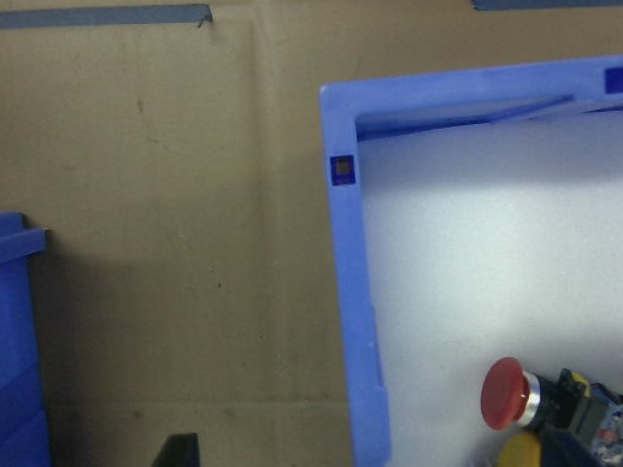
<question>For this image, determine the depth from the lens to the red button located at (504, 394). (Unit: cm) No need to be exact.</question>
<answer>30 cm from the camera.</answer>
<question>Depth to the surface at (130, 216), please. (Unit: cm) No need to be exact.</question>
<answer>About 33 cm.</answer>
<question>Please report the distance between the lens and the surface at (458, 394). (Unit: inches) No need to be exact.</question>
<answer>Estimated at 13 in.</answer>
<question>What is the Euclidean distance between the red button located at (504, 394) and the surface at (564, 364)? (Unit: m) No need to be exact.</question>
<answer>It comes to 0.05 m.</answer>
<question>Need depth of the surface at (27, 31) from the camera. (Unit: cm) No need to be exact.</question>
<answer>Maybe 32 cm.</answer>
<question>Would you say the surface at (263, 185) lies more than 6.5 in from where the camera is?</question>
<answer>Yes</answer>
